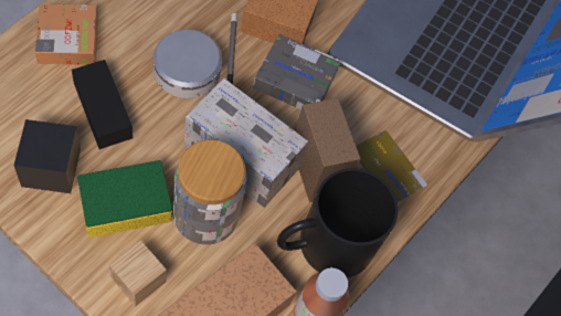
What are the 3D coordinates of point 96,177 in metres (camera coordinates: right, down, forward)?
(-0.207, 0.022, 0.943)

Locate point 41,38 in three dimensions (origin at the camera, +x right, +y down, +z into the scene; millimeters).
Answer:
(-296, -149, 1027)

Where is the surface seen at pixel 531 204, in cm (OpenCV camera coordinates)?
(60.4, 11.3, 211.5)

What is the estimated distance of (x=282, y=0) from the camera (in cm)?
107.3

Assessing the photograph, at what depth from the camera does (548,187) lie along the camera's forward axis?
2.143 meters

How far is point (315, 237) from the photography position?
2.995 feet

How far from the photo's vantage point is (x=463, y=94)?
108.5 centimetres

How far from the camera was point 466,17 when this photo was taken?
3.744 ft

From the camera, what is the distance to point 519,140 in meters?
2.192

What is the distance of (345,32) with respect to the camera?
3.629 feet

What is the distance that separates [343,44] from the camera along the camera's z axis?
1.097m

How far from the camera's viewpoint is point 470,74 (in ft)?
3.613
